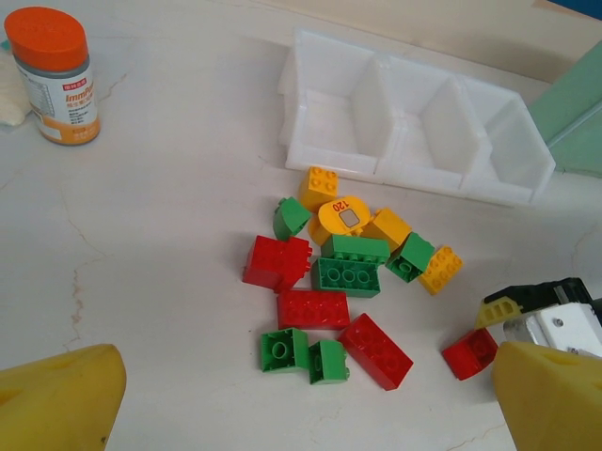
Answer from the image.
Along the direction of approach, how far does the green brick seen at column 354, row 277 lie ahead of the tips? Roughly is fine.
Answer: 23 cm
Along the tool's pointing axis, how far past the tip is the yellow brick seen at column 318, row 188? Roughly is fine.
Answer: 29 cm
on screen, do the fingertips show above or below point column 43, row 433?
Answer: above
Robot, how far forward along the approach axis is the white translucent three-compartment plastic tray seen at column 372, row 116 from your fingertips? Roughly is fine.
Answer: 40 cm
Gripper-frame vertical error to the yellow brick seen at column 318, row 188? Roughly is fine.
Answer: down: 6 cm
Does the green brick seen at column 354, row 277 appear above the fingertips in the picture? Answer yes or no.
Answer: yes
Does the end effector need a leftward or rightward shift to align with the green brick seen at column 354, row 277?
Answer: right
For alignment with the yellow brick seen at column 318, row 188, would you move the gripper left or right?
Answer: right
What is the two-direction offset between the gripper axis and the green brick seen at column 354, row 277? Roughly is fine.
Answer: right: 5 cm, down: 13 cm
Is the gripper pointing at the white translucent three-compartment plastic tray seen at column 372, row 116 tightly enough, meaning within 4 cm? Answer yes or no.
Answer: no
